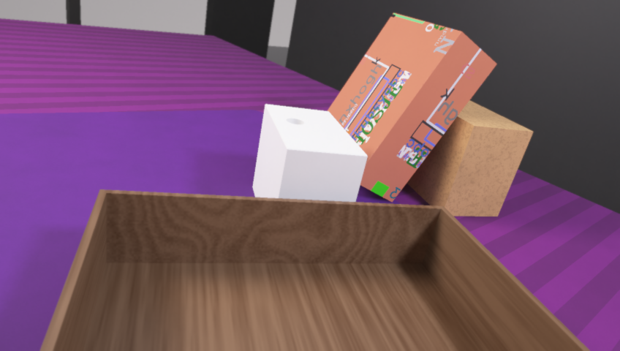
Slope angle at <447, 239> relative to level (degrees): 90 degrees
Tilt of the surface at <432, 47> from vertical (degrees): 24 degrees
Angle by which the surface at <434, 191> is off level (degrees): 90 degrees
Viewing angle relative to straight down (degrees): 66 degrees
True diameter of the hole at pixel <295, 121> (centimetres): 1.1cm
